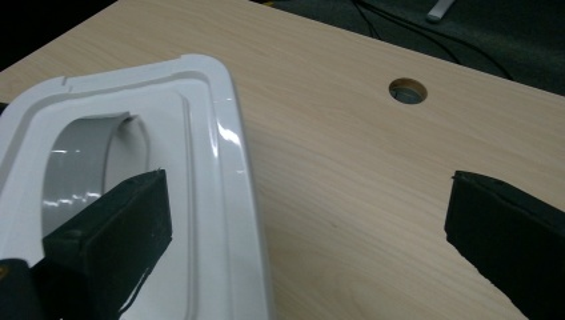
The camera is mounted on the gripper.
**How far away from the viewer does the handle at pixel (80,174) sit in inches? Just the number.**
6.1

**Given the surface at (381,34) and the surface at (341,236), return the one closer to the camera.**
surface at (341,236)

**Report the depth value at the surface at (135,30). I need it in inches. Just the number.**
19.1

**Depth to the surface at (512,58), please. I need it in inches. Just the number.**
52.1

